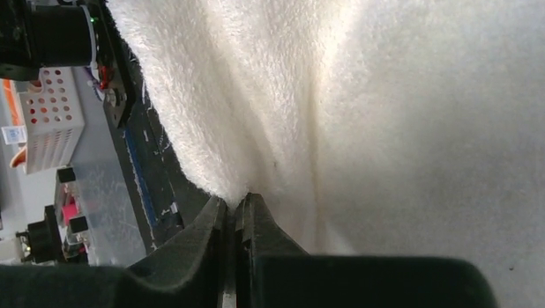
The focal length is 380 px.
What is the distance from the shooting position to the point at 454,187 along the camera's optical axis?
0.348 feet

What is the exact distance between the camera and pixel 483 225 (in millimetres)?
101

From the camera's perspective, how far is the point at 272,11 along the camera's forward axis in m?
0.13

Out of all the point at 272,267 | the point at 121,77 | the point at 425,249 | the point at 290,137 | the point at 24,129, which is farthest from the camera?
the point at 24,129

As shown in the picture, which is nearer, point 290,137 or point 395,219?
point 395,219

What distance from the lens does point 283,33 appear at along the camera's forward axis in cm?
13.3

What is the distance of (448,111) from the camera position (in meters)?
0.10

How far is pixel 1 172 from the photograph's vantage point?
6.206 ft

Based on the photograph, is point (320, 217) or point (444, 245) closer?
point (444, 245)

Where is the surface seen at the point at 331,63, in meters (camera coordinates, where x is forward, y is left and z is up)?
(0.133, -0.020, 0.031)

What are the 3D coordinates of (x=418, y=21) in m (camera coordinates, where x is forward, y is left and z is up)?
(0.105, -0.039, 0.036)

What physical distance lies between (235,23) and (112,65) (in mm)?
297

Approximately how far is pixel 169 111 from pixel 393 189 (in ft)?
0.26

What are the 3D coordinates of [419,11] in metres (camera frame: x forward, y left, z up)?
(0.104, -0.039, 0.038)

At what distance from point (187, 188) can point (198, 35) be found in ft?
0.57

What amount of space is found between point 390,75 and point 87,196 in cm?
68.2

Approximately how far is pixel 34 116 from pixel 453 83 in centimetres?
59.0

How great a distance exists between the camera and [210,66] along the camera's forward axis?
13.5 centimetres

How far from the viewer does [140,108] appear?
1.183ft

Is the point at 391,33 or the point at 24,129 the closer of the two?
the point at 391,33

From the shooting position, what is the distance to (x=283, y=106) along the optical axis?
14.1cm

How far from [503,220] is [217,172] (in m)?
0.09

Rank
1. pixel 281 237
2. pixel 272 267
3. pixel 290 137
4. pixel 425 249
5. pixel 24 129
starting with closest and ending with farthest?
1. pixel 272 267
2. pixel 281 237
3. pixel 425 249
4. pixel 290 137
5. pixel 24 129
